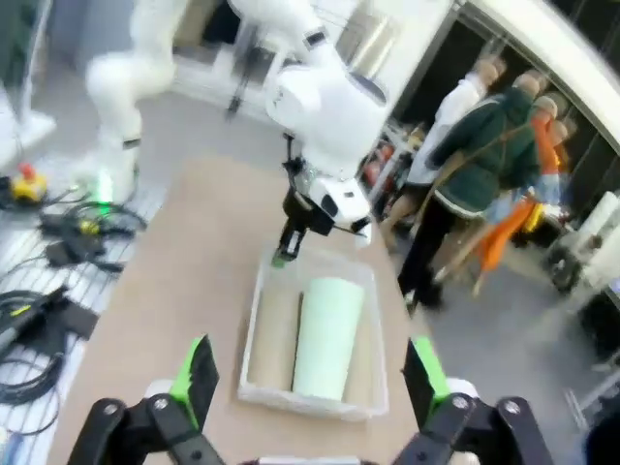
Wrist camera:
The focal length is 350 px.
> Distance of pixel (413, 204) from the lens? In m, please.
About 2.364 meters.
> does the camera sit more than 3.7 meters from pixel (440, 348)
No.
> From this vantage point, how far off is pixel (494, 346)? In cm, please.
Pixel (494, 346) sits about 244.7 centimeters away.
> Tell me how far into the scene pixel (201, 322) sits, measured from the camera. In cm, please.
Roughly 52.9 centimeters from the viewpoint.
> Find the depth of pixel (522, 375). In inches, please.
Roughly 90.4 inches from the viewpoint.
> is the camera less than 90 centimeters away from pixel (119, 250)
Yes.
